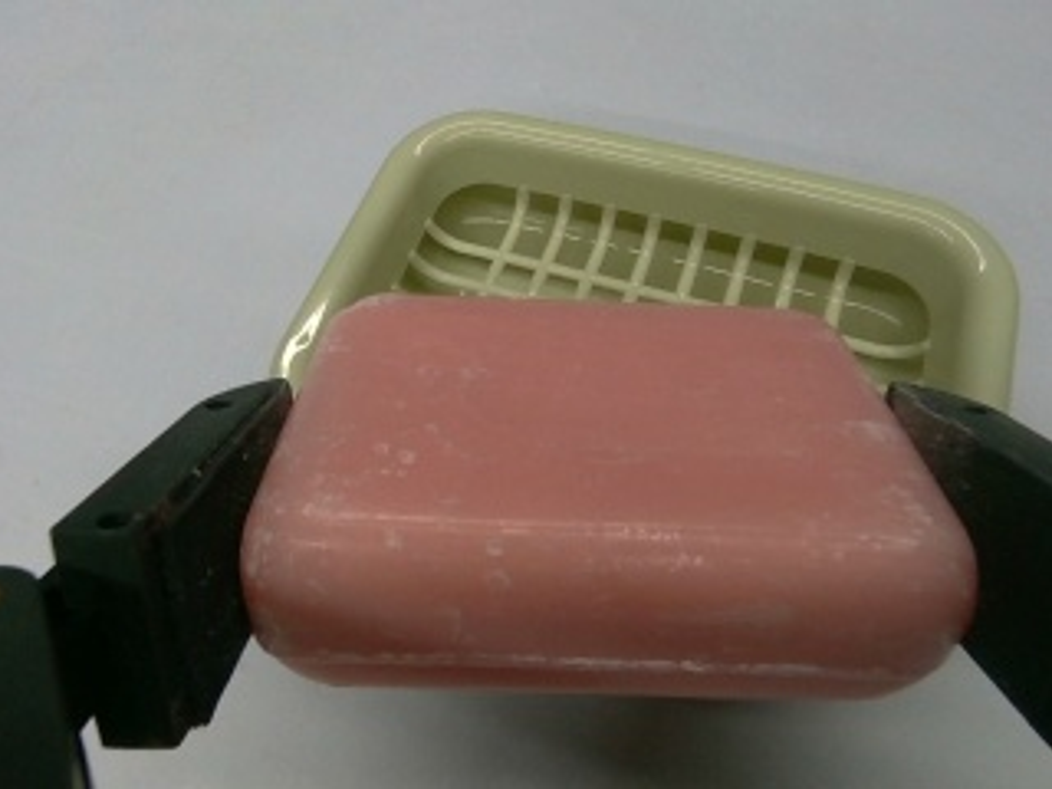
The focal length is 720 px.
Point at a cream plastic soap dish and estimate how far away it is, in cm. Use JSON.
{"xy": [517, 205], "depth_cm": 15.6}
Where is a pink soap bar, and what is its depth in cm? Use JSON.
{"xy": [599, 498], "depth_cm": 6.9}
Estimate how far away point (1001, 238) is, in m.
0.16
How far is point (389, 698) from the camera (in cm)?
13.2
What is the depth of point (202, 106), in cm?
20.7
